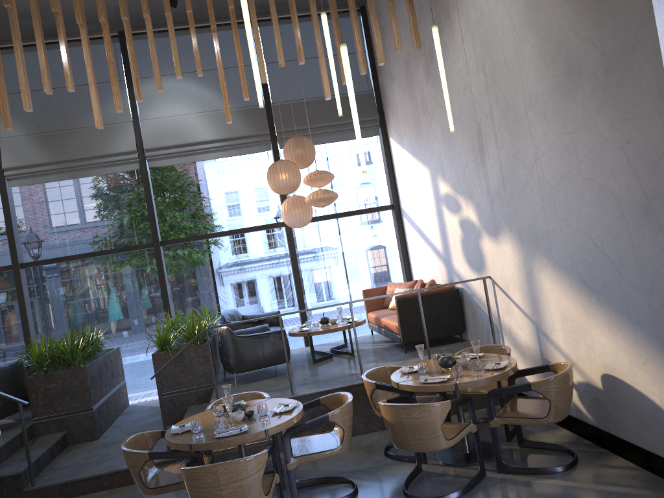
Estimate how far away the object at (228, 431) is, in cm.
418.7
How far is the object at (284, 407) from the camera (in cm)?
460.1
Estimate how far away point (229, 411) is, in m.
4.30
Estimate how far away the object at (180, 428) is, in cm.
450.3
